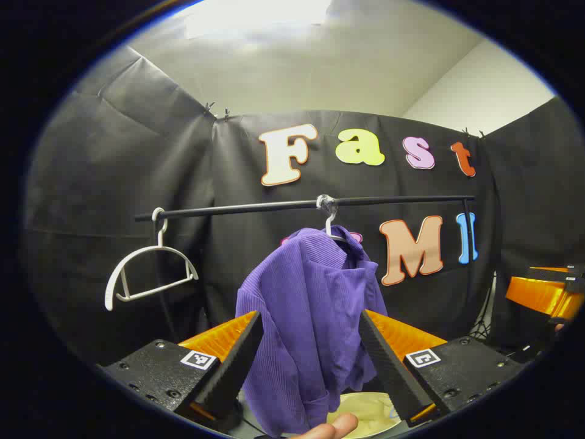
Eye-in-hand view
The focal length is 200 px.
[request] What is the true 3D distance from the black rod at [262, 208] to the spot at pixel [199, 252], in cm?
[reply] 45.8
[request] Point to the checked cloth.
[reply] Not found
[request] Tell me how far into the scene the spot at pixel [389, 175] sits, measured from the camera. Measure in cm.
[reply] 74.8
